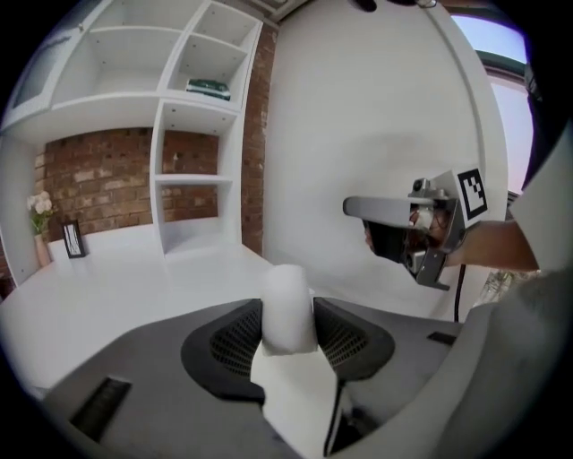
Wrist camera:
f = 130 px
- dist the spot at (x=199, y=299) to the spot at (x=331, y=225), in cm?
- 55.2 cm
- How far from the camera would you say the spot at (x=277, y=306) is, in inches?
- 3.5 in
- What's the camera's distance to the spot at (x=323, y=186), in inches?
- 23.4 in
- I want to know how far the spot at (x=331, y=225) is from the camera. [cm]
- 59.5 cm
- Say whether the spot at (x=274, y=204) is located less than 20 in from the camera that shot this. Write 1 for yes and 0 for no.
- 0
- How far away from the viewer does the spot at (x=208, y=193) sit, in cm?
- 68.4 cm
